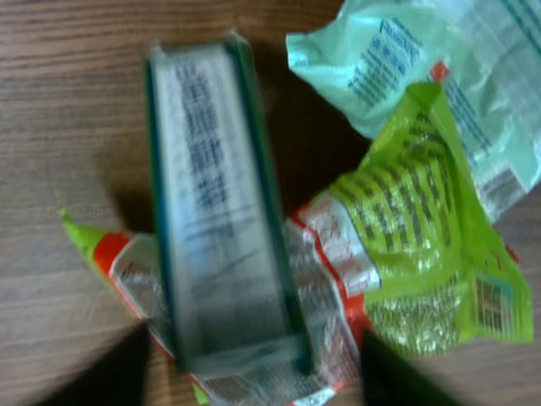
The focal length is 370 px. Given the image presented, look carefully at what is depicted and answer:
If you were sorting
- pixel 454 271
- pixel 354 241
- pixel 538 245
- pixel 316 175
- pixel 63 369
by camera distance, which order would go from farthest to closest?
pixel 538 245, pixel 63 369, pixel 316 175, pixel 454 271, pixel 354 241

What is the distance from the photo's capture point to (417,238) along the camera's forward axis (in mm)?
114

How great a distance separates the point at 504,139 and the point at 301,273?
0.083m

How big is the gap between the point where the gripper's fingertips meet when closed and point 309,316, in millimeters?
19

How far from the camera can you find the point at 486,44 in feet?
0.362

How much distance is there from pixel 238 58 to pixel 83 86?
0.208 feet

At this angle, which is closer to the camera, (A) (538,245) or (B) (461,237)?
(B) (461,237)

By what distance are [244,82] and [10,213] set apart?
11.3 cm

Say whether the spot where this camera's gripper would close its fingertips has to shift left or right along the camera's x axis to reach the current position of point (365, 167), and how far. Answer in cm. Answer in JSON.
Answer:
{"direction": "right", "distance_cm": 3.4}

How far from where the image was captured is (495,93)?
4.60 inches

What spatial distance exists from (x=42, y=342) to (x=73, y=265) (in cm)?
4.9

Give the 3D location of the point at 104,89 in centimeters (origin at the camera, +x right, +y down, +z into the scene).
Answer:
(-6.1, -4.2, 13.1)

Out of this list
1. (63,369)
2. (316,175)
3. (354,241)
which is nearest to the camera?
(354,241)

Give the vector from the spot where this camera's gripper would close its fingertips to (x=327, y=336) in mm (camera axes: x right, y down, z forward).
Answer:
(21, 5, 14)

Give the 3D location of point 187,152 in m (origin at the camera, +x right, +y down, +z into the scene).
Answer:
(-0.022, -0.013, 0.096)

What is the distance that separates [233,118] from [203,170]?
0.66 inches

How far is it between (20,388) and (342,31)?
0.224m

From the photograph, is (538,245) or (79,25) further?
(538,245)

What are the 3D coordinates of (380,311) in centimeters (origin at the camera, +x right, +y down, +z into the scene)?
(3.9, 3.9, 13.3)

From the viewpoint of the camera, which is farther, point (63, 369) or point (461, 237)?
point (63, 369)

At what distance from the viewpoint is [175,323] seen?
88mm

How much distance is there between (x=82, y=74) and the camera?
0.128 m

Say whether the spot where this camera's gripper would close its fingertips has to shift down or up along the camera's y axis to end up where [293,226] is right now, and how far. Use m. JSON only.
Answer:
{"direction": "up", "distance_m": 0.028}

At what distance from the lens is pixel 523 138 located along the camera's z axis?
4.94 inches

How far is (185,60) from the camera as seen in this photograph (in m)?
0.101

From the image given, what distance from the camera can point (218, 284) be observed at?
9.0cm

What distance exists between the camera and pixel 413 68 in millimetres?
113
